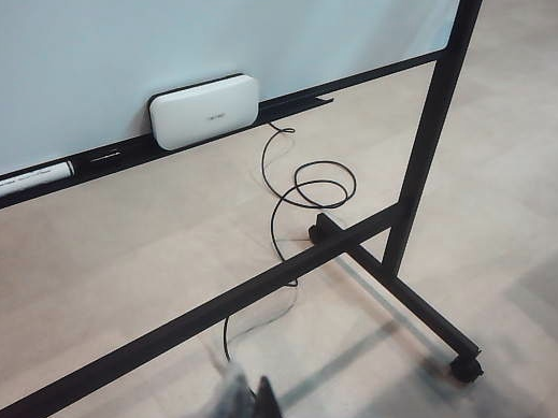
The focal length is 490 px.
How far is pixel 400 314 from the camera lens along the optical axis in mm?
1223

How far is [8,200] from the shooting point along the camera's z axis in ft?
1.549

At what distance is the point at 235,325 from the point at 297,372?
18.9 cm

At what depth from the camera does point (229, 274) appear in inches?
51.29

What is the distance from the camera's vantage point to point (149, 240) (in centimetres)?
139.2

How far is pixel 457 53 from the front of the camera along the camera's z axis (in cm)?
80.1

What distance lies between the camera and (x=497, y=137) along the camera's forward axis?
6.163 feet

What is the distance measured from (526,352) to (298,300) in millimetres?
555

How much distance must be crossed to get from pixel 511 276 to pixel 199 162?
1.032 metres

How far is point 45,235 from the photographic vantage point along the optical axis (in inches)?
54.72

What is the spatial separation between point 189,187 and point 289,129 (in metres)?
0.492

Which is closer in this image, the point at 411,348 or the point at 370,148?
the point at 411,348

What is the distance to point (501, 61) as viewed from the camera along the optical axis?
241.9 centimetres

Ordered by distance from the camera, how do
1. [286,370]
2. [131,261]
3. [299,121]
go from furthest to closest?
[299,121], [131,261], [286,370]

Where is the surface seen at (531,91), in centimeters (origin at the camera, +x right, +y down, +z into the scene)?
(115.3, -53.5, 218.7)

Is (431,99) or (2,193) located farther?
(431,99)

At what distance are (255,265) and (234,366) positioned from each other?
303 millimetres

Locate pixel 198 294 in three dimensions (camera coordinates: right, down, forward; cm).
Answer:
(-20.4, 21.8, 125.0)

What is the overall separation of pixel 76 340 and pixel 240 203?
598 mm

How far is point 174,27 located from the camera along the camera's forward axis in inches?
19.47

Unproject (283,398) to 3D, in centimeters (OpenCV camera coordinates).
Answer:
(1.0, 40.2, 104.9)

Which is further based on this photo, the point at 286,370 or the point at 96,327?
the point at 96,327

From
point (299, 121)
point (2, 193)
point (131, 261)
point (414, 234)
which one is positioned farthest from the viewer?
point (299, 121)
